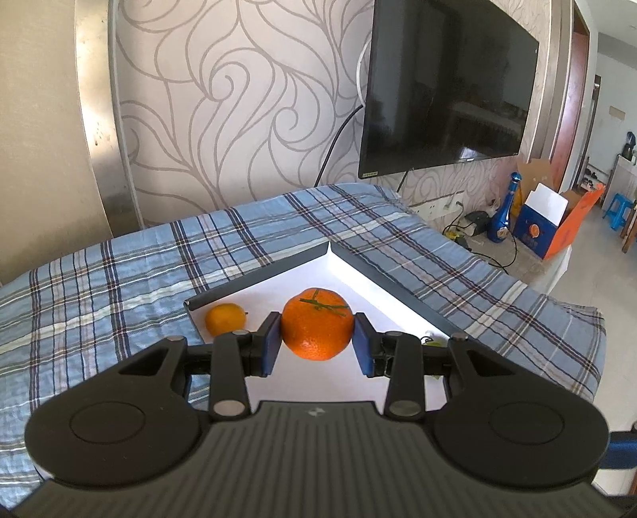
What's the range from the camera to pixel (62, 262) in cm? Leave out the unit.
29.4
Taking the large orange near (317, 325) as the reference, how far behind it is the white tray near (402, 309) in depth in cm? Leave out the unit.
14.1
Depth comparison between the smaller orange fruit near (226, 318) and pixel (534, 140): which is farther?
pixel (534, 140)
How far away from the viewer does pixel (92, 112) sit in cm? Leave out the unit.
30.1
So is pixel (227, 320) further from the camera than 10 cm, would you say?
Yes
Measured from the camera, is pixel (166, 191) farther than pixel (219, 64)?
Yes
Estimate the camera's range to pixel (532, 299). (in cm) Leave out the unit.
30.6
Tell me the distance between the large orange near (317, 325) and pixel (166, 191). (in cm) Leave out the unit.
48.0
